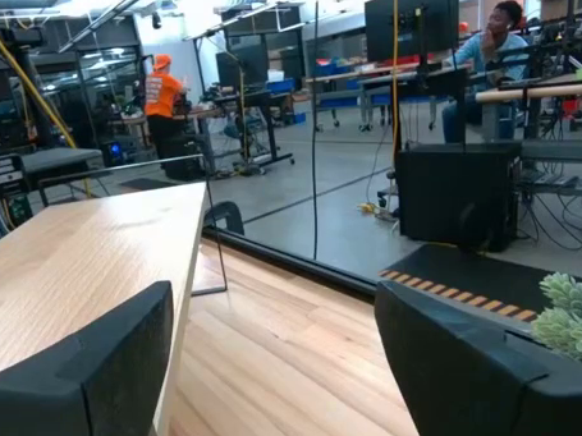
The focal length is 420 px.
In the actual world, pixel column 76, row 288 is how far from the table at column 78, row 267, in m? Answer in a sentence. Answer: Going straight from pixel column 76, row 288 to the table at column 78, row 267 covers 0.04 metres.
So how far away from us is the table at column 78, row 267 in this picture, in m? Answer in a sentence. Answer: The camera's distance to the table at column 78, row 267 comes out to 0.28 metres.
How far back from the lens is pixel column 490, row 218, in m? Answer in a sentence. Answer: Pixel column 490, row 218 appears at a camera distance of 2.40 metres.
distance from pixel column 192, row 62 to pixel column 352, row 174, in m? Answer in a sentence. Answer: A string stretched from pixel column 192, row 62 to pixel column 352, row 174 would measure 1.81 metres.
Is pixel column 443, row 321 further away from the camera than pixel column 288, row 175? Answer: Nope
